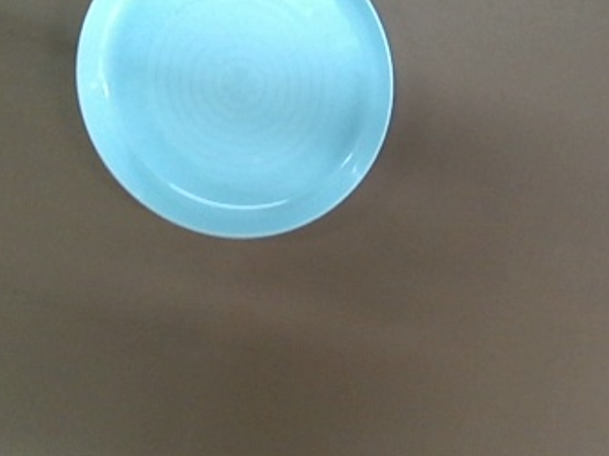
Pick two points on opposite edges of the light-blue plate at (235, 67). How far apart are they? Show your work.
Actual size: about 18.6 cm
Edges: (78, 78), (391, 78)
Size in the image = 391 - 78 = 313 px
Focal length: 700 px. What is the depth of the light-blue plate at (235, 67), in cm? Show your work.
Distance = focal length * actual size / size in the image = 700 * 18.6 / 313 = 41.6 cm
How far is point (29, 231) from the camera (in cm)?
45.6
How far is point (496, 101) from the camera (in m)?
0.436
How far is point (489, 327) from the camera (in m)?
0.485
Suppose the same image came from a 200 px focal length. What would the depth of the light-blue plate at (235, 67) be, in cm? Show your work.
Distance = focal length * actual size / size in the image = 200 * 18.6 / 313 = 11.9 cm
